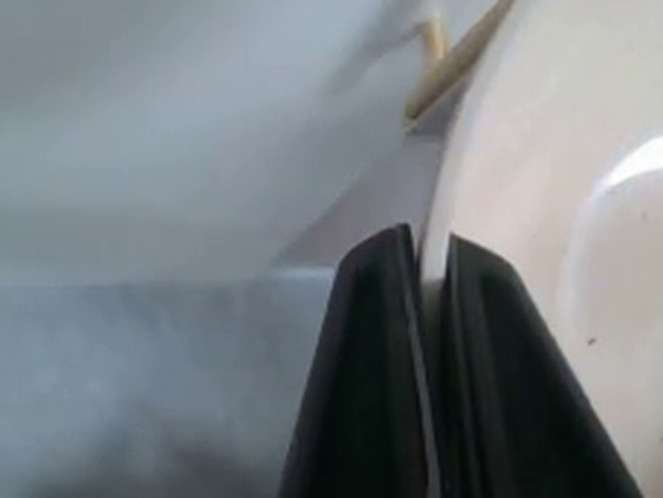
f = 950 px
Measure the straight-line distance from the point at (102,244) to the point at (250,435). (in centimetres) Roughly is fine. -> Roughly 31 centimetres.
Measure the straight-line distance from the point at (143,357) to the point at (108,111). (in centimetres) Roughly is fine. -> Roughly 48 centimetres.
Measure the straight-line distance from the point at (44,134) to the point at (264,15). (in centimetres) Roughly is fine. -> Roughly 16 centimetres.
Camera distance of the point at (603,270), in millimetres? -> Estimated at 165 millimetres.
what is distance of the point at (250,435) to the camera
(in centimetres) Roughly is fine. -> 90 centimetres from the camera.
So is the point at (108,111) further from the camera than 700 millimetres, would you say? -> No.
